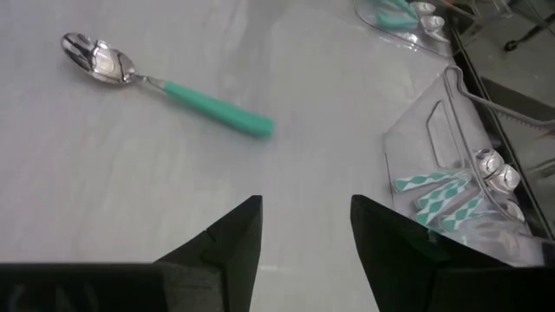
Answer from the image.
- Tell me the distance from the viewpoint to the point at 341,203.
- Its depth is about 28.6 centimetres.
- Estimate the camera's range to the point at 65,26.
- Around 25.9 centimetres.
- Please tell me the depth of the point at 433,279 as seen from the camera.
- Close to 5.8 centimetres.
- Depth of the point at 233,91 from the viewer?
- I'd say 30.0 centimetres.
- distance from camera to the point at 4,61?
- Maybe 22.3 centimetres.
